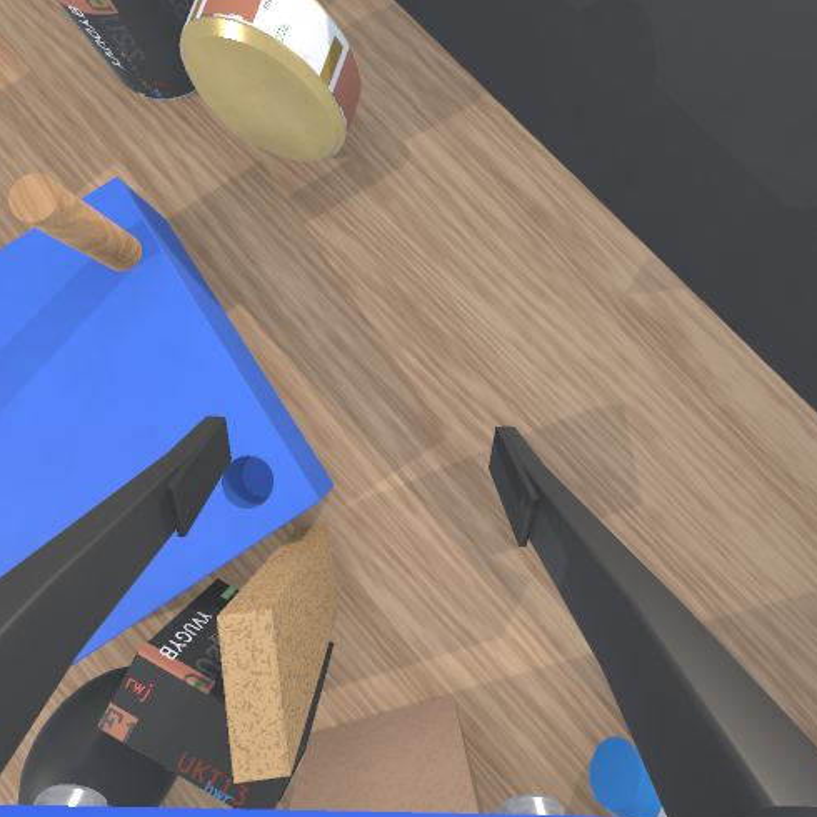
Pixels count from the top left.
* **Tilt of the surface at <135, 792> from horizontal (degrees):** 50
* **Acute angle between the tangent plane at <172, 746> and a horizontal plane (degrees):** 0
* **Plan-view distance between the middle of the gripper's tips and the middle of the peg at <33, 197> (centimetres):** 15
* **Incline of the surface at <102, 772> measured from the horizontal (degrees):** 36
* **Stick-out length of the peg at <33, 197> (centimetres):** 5
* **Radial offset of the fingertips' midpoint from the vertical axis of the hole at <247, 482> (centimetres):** 6
